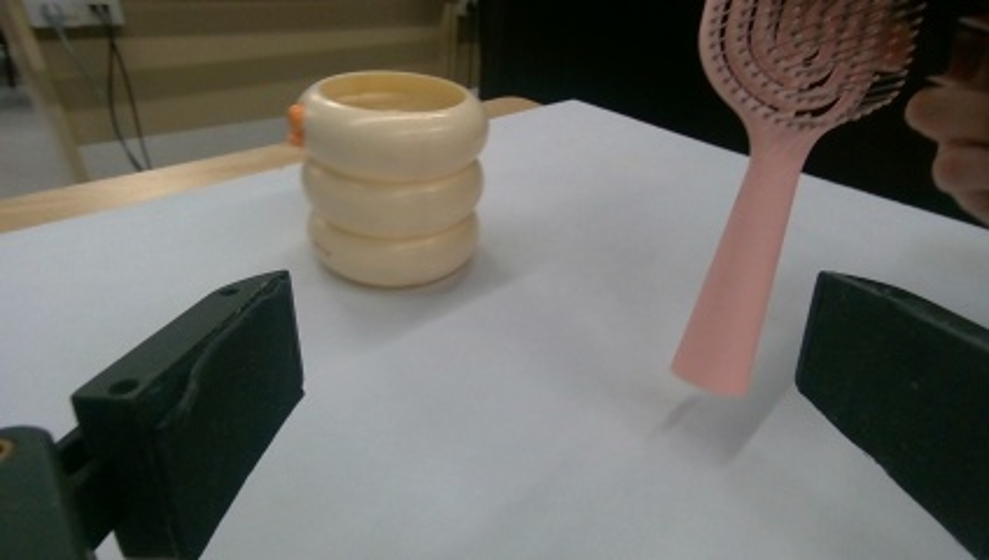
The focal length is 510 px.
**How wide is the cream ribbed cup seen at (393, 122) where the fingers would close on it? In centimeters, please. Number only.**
9.5

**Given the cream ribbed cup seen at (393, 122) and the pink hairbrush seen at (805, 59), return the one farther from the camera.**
cream ribbed cup

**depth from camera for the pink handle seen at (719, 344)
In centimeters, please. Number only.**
20.5

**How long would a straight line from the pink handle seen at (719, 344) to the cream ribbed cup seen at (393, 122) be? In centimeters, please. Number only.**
17.6

